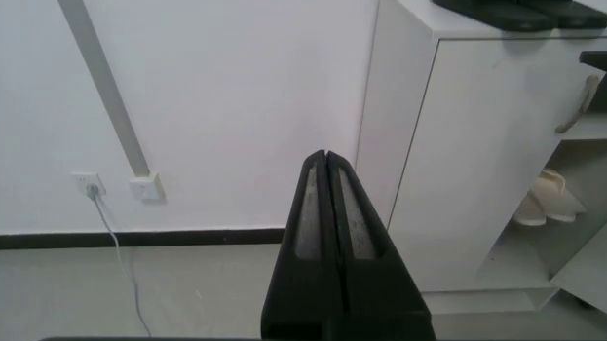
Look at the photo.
**Question:** Along the viewing direction, how far away is the spot at pixel <222, 119>? Answer in meters. Answer in a sentence.
**Answer:** From the lens, the spot at pixel <222, 119> is about 0.675 m away.

**Question:** depth of the beige slippers @ <550, 195>
Answer in meters. Answer in a sentence.
**Answer:** Relative to the camera, the beige slippers @ <550, 195> sits at a depth of 0.697 m.

**Question:** So how far away from us is the spot at pixel <191, 164> in this picture? Answer in meters. Answer in a sentence.
**Answer:** The range from the camera to the spot at pixel <191, 164> is 0.738 m.

